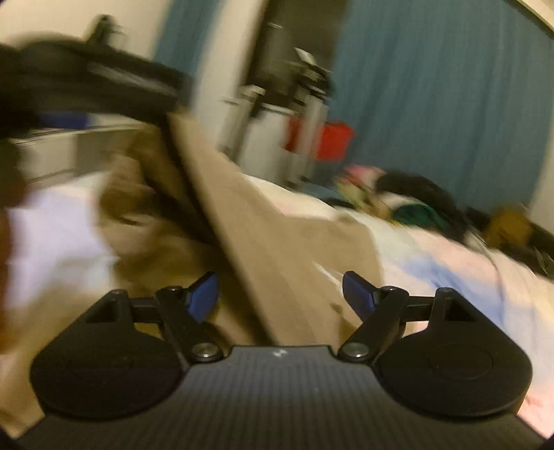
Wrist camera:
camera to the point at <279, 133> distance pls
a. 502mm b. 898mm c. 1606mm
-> c
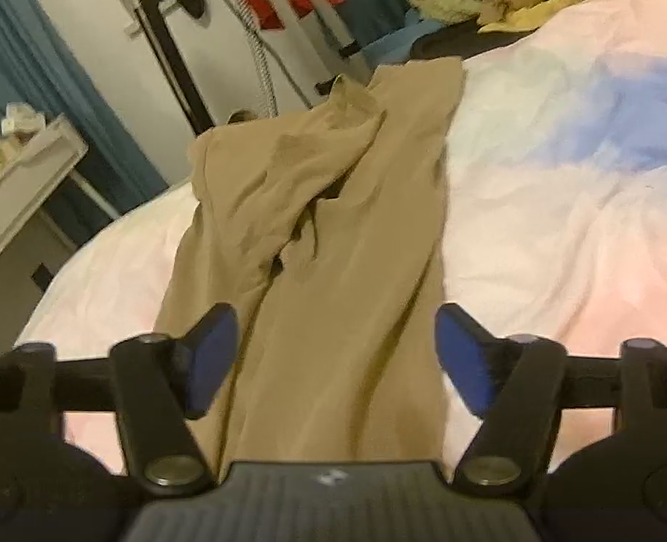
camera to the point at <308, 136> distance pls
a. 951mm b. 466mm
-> b
